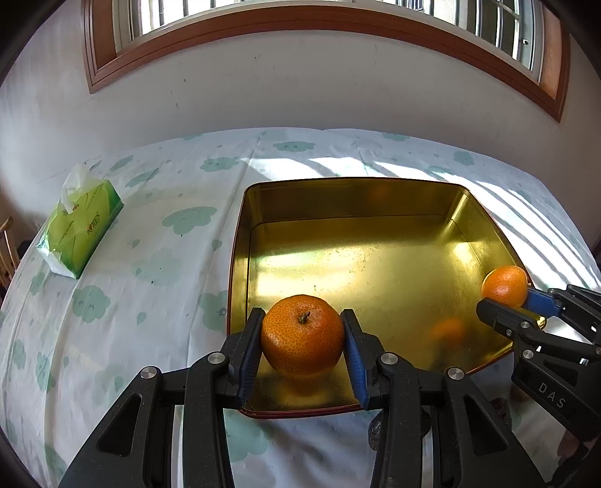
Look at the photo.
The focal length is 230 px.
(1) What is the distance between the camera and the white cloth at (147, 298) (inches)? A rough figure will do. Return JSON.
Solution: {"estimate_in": 7}
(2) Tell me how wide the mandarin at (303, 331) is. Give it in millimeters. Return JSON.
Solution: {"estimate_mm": 36}
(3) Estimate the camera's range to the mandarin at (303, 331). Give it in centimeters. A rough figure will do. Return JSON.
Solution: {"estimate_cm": 9}
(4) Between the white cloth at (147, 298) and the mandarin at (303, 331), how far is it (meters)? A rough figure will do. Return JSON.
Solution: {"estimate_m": 0.16}
